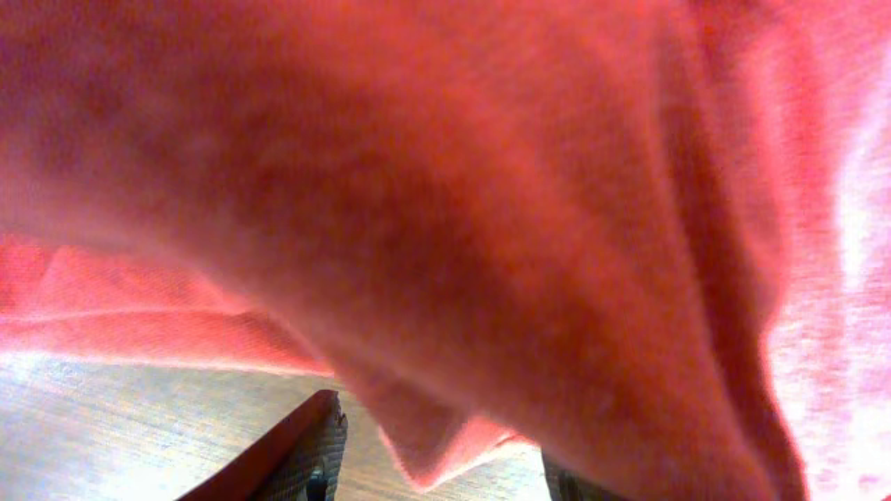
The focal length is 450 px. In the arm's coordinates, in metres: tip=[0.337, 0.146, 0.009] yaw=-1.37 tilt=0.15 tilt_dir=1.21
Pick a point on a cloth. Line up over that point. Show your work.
Cloth: pixel (771, 216)
Where the gripper would land: (445, 391)
Error right in the picture ≈ 0.066 m
Error up in the picture ≈ 0.041 m
Picture right, in the arm's axes = (cos(yaw), sin(yaw)) = (cos(-1.37), sin(-1.37)) = (0.199, -0.980)
Picture up, in the arm's axes = (-sin(yaw), cos(yaw)) = (0.980, 0.199)
Move = error right × picture right + error up × picture up = 0.066 × (0.199, -0.980) + 0.041 × (0.980, 0.199) = (0.053, -0.057) m
New position = tip + move = (0.337, 0.146) + (0.053, -0.057) = (0.390, 0.089) m
Length of the move = √(0.053² + (-0.057)²) = 0.078 m
Lined up before the move (within 0.02 m)? 0.078 ≥ 0.02, so no
